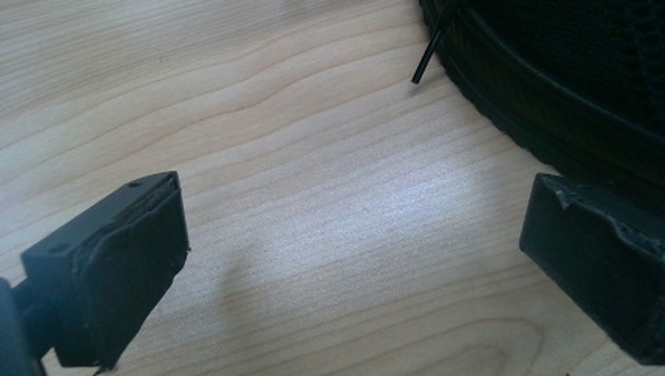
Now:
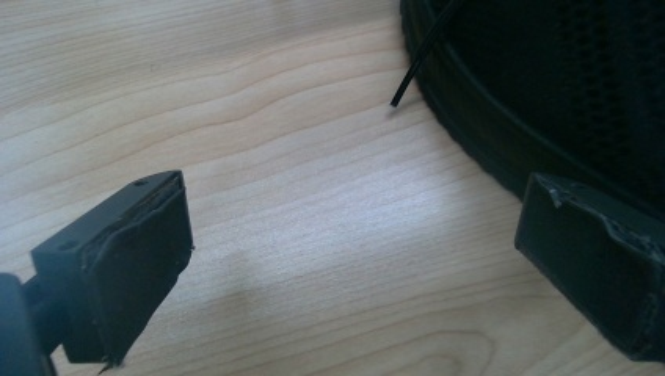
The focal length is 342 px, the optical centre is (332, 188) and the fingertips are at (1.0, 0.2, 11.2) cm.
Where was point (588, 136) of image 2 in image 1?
[644, 92]
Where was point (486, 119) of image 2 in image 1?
[519, 87]
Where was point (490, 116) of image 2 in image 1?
[523, 83]
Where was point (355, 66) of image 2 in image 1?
[370, 44]
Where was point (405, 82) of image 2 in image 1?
[426, 56]
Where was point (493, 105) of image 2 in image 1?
[526, 70]
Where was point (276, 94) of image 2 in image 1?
[289, 78]
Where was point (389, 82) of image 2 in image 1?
[409, 57]
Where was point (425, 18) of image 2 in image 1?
out of view
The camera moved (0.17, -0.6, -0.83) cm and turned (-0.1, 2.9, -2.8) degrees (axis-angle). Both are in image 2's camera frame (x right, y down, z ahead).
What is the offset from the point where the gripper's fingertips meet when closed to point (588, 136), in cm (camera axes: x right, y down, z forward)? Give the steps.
Match in image 1: (644, 92)
Lens distortion: small
With the camera's turn undone = (644, 92) rotated by (0.1, -2.9, 2.8) degrees = (618, 110)
Parallax in x = 618 - 588 = 30 px
Pixels from centre = 618 - 332 = 286 px
Depth = (focal length × move right - pixels from centre × move ahead) / parallax = (342 × 0.17 - 286 × (-0.83)) / 30 = (58.14 - (-237.38)) / 30 = 295.52 / 30 = 9.9 cm
Right of the camera = (x - centre x) × depth / focal length = (588 - 332) × 9.9 / 342 = 7.4 cm
Down from the camera = (y - centre y) × depth / focal length = (136 - 188) × 9.9 / 342 = -1.5 cm
From the fingertips = (right, down, depth) - fingertips = (7.4, -1.5, 9.9) - (1.0, 0.2, 11.2) = (6.4, -1.7, -1.3) cm
If I closed now, would that point be between the fingertips? no
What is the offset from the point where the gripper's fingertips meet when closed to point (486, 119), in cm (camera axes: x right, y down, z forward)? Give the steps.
Match in image 1: (519, 87)
Lens distortion: small
With the camera's turn undone = (519, 87) rotated by (0.1, -2.9, 2.8) degrees = (502, 98)
Parallax in y = 98 - 119 = -21 px
Pixels from centre = 98 - 188 = -90 px
Depth = (focal length × move down - pixels from centre × move ahead) / parallax = (342 × (-0.6) - (-90) × (-0.83)) / (-21) = (-205.2 - 74.7) / (-21) = -279.9 / (-21) = 13.3 cm
Right of the camera = (x - centre x) × depth / focal length = (486 - 332) × 13.3 / 342 = 6.0 cm
Down from the camera = (y - centre y) × depth / focal length = (119 - 188) × 13.3 / 342 = -2.7 cm
From the fingertips = (right, down, depth) - fingertips = (6.0, -2.7, 13.3) - (1.0, 0.2, 11.2) = (5.0, -2.9, 2.1) cm
If I closed now, would that point be between the fingertips? no
